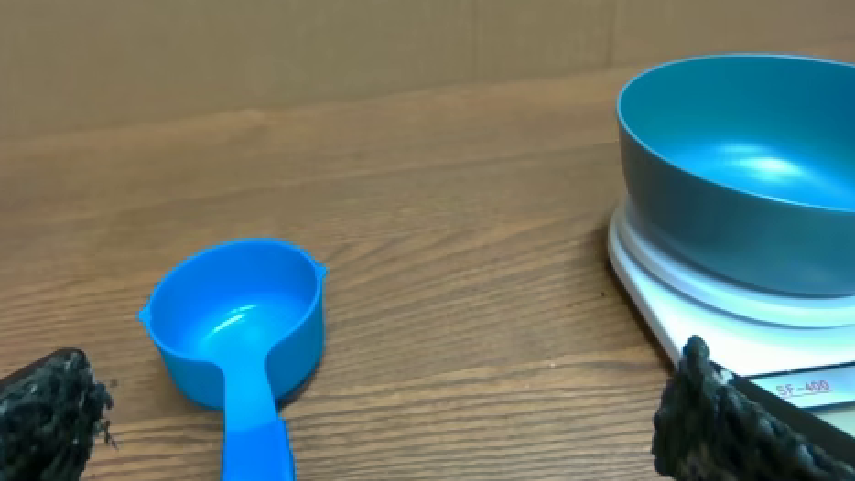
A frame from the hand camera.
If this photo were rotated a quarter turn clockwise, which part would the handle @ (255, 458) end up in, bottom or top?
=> Top
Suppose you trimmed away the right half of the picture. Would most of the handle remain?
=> Yes
